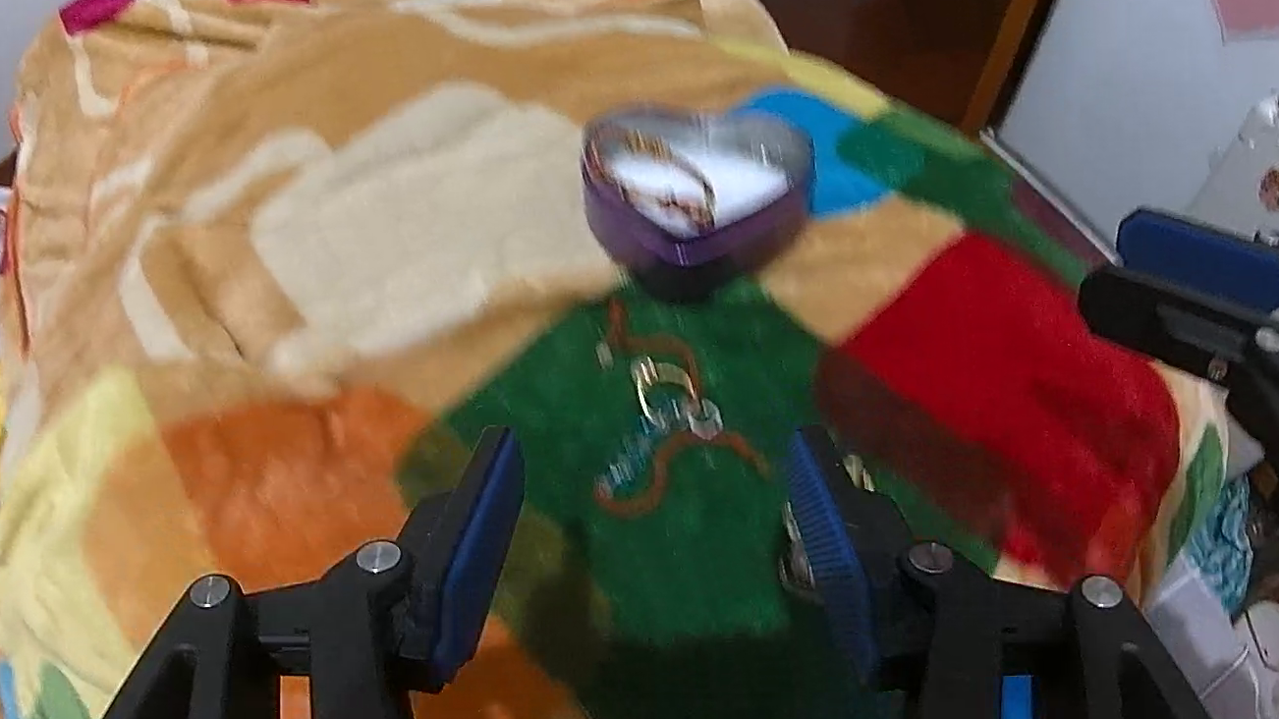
From the lens, the purple heart-shaped box is about two hundred nineteen millimetres away.
The patchwork blanket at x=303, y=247 appears at a camera distance of two hundred forty-seven millimetres.
The purple heart-shaped box has a width of ninety-two millimetres.
